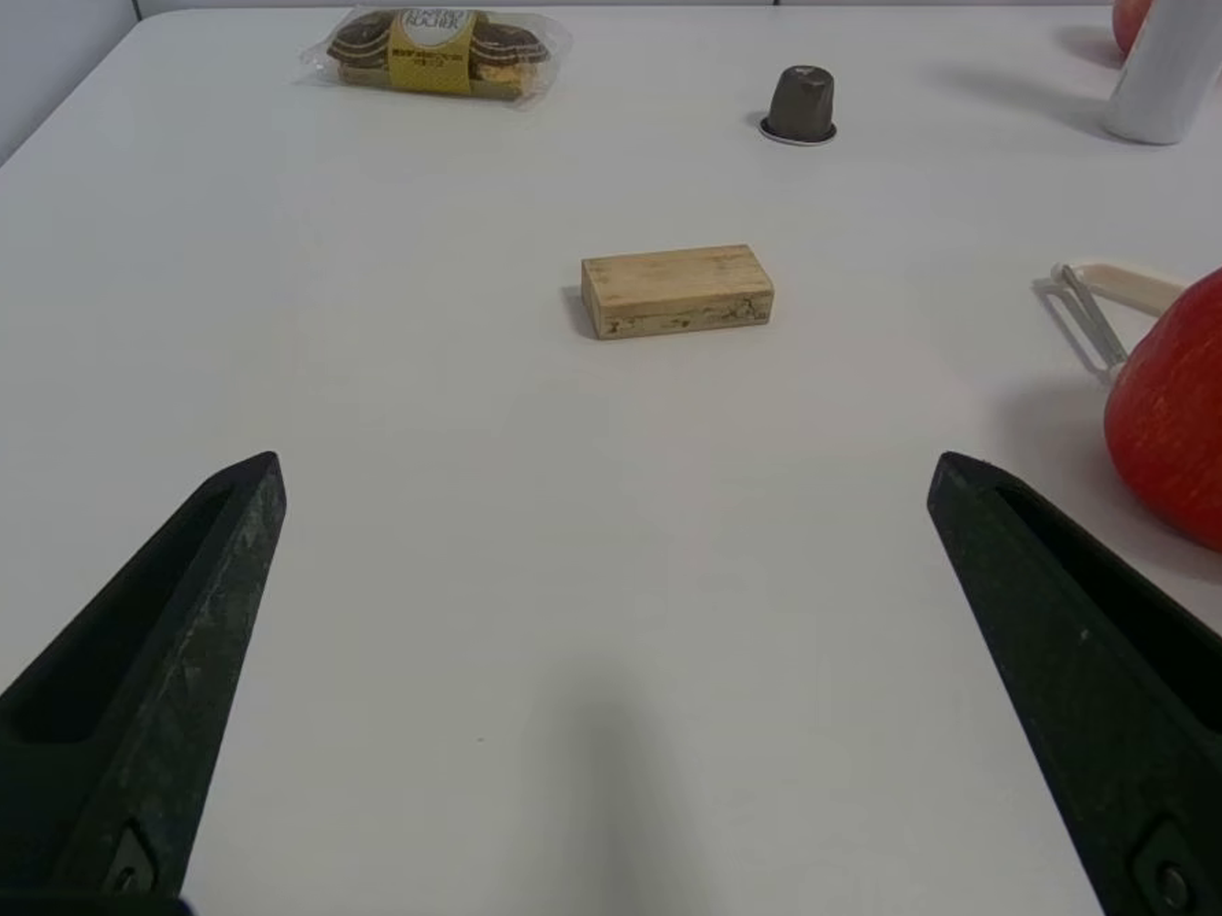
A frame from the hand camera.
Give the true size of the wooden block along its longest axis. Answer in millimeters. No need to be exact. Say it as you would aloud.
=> Sixty-two millimetres
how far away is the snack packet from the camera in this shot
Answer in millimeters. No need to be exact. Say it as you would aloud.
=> Four hundred twenty-nine millimetres
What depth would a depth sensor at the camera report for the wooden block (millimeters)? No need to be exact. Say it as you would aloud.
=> Two hundred ninety-two millimetres
